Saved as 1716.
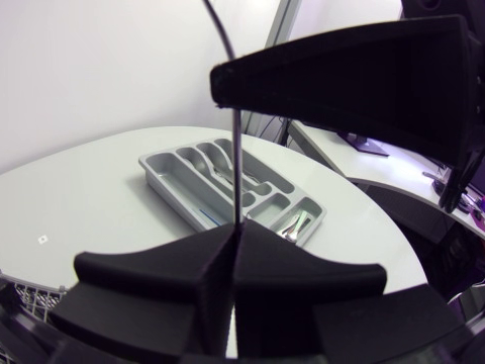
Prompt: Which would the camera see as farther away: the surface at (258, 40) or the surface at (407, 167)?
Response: surface at (407, 167)

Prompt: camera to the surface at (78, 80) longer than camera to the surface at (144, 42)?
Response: nope

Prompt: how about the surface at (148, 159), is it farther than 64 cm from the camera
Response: nope

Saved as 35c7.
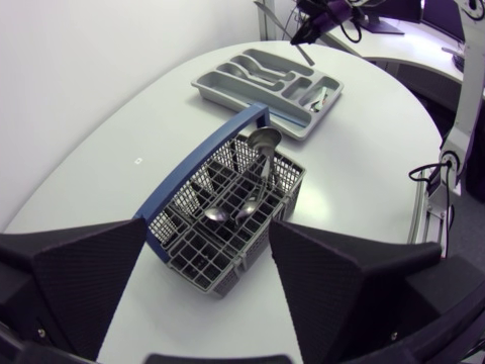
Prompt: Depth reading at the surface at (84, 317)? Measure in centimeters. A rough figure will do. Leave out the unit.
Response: 5

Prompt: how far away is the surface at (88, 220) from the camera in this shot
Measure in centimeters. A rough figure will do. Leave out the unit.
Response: 43

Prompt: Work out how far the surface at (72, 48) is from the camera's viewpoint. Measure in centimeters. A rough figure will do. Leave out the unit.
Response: 43

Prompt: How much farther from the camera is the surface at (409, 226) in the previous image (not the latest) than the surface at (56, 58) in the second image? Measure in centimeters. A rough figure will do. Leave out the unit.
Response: 138

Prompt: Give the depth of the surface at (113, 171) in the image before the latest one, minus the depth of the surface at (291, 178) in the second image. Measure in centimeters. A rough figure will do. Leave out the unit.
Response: 14

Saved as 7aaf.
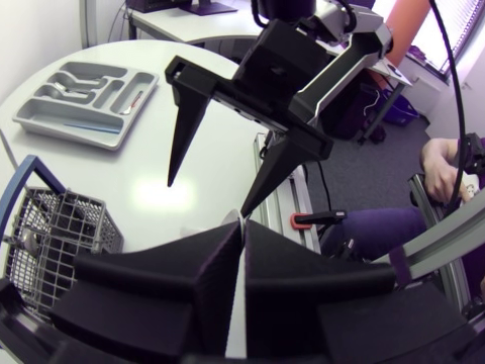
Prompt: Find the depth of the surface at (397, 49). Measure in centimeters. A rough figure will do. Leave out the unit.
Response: 158

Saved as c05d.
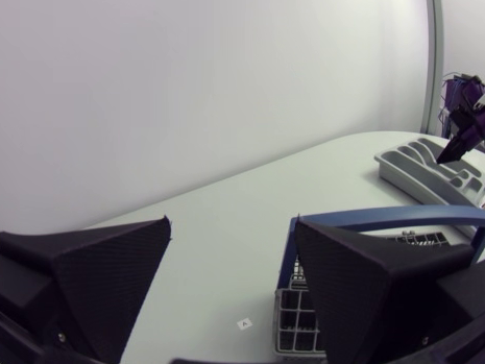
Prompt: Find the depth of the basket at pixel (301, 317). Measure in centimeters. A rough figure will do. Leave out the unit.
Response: 19

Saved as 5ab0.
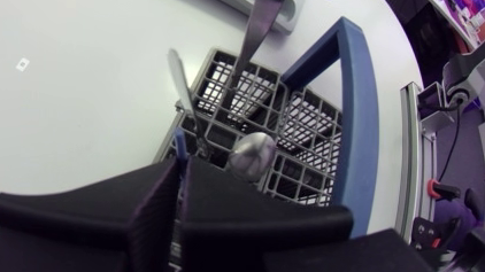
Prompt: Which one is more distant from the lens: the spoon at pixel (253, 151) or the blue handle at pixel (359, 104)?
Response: spoon

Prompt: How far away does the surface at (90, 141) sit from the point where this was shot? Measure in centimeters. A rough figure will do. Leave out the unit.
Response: 25

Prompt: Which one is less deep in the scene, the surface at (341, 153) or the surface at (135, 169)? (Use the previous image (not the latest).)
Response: surface at (135, 169)

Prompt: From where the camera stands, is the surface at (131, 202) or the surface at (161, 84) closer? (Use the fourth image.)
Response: surface at (161, 84)

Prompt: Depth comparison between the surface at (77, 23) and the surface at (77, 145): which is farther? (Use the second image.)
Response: surface at (77, 145)

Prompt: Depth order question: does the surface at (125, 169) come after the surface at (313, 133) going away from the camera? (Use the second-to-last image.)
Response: nope

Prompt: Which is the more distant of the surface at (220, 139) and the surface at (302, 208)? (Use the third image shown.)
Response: surface at (220, 139)

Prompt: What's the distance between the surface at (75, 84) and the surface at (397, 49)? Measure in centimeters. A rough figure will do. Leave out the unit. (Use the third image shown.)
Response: 249

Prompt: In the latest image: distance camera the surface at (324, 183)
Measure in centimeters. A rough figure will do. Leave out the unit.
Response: 20

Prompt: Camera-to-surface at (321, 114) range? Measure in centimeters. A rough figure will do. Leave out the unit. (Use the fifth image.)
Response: 22

